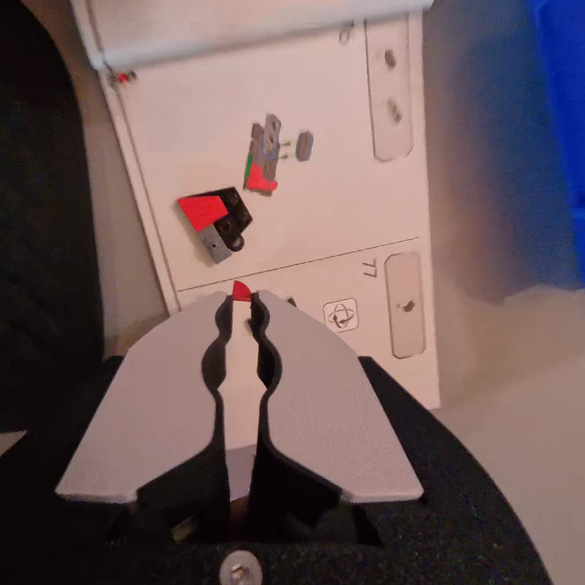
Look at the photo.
Q: How far is the open instruction booklet at (x=308, y=213) from me, looking through this camera?
A: 6.7 inches
Q: What's the z-distance of pixel (x=560, y=406) from the camera?
A: 8.7 inches
Q: quick check: pixel (x=440, y=163) or pixel (x=74, y=122) closer to cam?
A: pixel (x=74, y=122)
